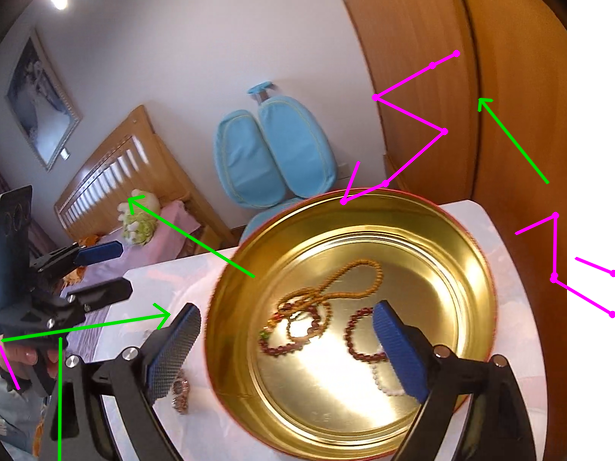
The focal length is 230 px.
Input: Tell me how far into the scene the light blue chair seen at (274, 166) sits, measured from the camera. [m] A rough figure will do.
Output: 0.85
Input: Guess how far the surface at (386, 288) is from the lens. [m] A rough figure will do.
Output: 0.24
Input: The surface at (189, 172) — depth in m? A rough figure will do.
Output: 1.25
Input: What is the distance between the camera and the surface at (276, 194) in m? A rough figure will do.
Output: 0.92
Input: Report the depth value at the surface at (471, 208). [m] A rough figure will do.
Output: 0.26
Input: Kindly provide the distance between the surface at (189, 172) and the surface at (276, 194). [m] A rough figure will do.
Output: 0.65
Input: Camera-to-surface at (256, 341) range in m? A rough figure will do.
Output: 0.26
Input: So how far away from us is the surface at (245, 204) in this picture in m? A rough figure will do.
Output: 0.92
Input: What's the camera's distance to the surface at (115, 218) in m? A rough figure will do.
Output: 1.40
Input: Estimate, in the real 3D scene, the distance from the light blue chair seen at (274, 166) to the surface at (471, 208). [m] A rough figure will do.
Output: 0.70
